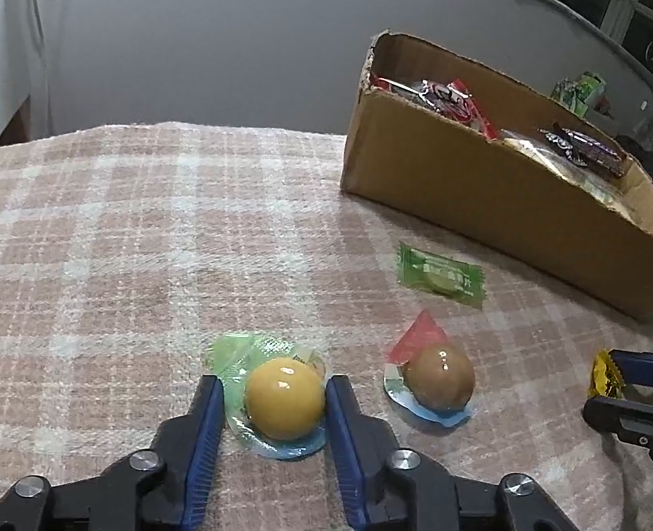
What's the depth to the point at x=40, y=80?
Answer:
about 47 centimetres
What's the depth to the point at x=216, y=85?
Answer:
about 59 centimetres
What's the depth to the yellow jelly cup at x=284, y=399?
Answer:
about 11 centimetres
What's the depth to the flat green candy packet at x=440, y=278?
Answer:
about 18 centimetres
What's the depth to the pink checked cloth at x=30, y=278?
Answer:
about 13 centimetres
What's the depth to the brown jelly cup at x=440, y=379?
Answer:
about 13 centimetres
